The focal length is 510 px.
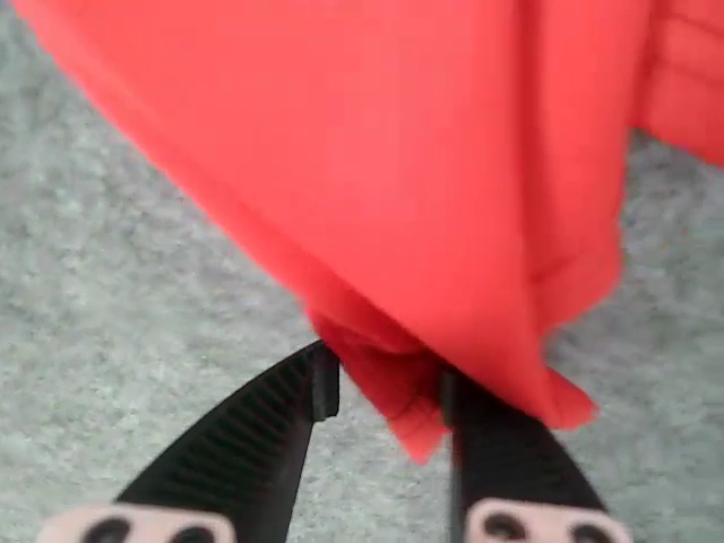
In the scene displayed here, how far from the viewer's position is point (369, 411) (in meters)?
0.124

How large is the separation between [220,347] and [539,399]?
0.073 m

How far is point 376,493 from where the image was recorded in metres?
0.141

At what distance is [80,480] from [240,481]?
95 mm

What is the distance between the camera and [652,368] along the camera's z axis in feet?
0.362

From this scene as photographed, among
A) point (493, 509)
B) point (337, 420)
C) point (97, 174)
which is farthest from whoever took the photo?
point (337, 420)

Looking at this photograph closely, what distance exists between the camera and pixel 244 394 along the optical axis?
105mm

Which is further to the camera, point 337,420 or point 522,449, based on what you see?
point 337,420

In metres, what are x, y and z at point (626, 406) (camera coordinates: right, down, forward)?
(0.057, 0.031, 0.116)

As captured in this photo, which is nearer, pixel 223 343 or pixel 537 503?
pixel 537 503

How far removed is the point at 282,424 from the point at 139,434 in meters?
0.059

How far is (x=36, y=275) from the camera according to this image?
0.113 metres

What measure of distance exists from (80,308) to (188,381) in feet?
0.096

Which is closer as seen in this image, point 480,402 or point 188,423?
point 480,402

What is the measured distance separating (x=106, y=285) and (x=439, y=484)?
0.317 feet

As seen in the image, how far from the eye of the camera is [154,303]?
113 mm

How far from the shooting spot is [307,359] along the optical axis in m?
0.116

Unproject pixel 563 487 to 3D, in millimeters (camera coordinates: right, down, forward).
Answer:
(31, 35, 83)

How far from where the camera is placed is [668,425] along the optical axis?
4.64 inches

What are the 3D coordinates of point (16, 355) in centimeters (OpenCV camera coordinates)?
(-8.7, 2.0, 12.4)

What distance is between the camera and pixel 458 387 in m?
0.113

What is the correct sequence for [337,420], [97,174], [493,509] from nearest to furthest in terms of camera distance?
[493,509] → [97,174] → [337,420]

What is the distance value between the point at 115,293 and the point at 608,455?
12.1cm
